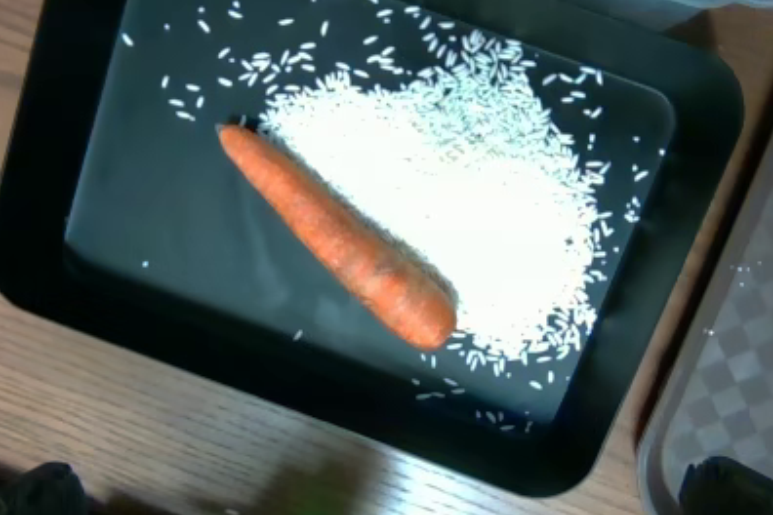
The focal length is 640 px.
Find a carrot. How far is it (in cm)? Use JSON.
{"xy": [334, 237], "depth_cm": 27.1}
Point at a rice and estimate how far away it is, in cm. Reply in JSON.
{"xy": [483, 164], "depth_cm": 27.9}
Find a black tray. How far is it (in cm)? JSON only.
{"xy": [131, 211], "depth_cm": 29.9}
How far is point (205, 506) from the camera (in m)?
0.317
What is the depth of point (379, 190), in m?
0.285
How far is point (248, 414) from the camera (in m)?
0.308
